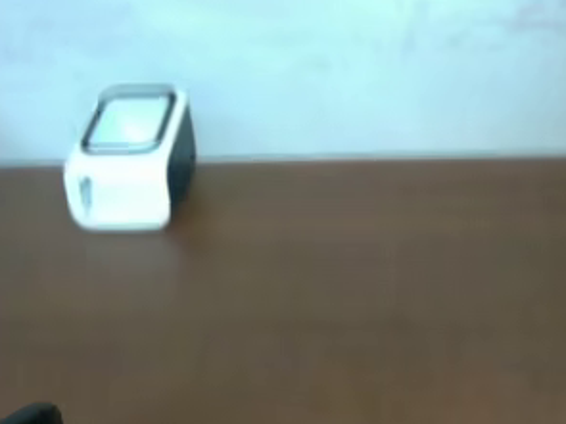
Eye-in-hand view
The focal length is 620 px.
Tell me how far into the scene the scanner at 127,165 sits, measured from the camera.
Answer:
541 millimetres
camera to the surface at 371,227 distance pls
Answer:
526 millimetres
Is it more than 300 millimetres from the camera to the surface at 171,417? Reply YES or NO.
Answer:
YES
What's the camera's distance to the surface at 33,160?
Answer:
721 millimetres
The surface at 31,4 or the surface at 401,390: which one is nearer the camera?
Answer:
the surface at 401,390
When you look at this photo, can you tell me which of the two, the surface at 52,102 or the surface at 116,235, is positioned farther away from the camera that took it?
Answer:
the surface at 52,102
